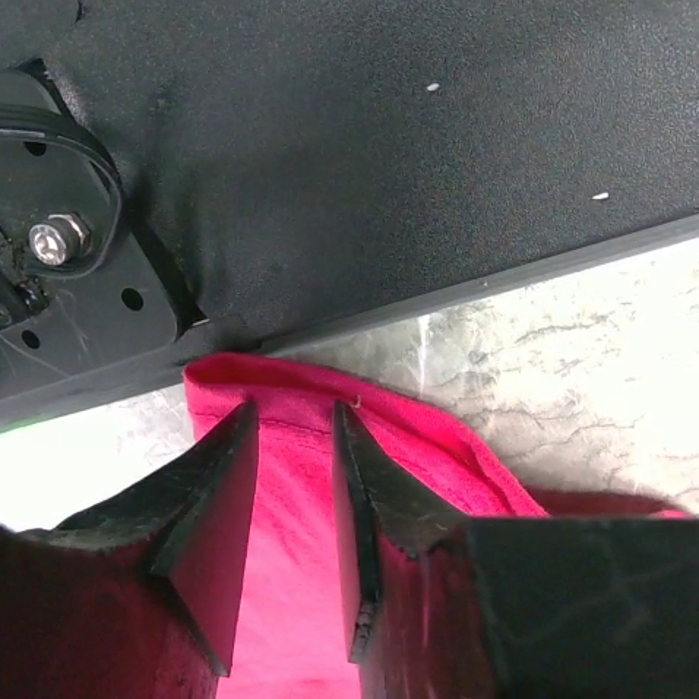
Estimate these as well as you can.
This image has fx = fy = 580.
How far are the pincers' tips from the red cloth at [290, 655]? Use a full sentence.
From the fingertips, the distance to the red cloth comes to 112 millimetres.
